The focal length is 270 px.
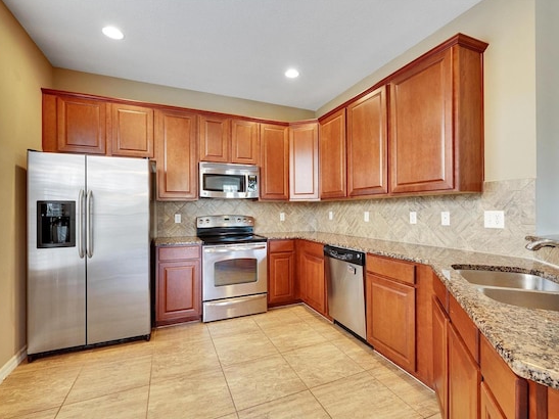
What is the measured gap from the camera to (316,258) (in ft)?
10.2

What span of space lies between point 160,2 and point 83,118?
1.51 meters

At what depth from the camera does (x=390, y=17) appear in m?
2.20

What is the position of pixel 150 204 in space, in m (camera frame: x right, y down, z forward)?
(-1.38, -0.05, 2.88)

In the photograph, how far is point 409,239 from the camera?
261 centimetres

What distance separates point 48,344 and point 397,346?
2873 mm

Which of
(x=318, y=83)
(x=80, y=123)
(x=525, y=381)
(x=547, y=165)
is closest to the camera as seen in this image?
(x=525, y=381)

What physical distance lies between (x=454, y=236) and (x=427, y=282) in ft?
2.16

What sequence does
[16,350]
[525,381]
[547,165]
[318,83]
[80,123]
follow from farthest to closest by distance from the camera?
[318,83]
[80,123]
[16,350]
[547,165]
[525,381]

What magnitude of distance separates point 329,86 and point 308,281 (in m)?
2.50

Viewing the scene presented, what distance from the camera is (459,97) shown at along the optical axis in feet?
6.18

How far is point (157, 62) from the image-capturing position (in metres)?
2.89

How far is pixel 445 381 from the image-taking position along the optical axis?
140 centimetres

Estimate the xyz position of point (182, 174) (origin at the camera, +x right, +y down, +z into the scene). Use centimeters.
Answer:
(-115, -42, 319)

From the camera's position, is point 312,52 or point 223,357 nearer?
point 223,357

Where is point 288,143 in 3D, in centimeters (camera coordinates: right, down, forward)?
(13, -91, 373)

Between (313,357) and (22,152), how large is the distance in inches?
118

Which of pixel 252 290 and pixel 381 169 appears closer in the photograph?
pixel 381 169

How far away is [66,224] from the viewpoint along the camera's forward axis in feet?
7.70

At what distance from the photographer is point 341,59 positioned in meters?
2.84

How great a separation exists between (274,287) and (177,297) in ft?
3.73

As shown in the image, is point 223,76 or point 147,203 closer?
point 147,203

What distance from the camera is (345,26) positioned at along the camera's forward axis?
230 centimetres
